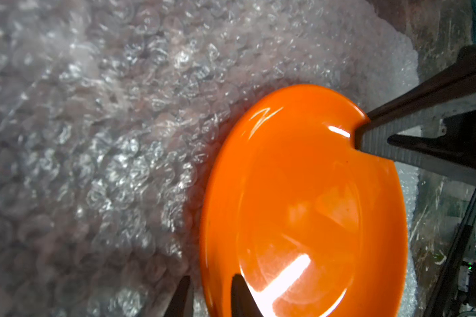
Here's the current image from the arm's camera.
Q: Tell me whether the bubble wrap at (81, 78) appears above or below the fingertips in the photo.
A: Above.
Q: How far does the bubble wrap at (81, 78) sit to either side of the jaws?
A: Left by 4.7 centimetres.
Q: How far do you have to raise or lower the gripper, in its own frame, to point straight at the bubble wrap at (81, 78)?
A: Up by 7.5 centimetres.
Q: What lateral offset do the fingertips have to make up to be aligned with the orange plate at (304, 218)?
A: Right by 5.7 centimetres.
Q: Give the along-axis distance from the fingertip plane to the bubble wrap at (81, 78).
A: 2.3 centimetres.
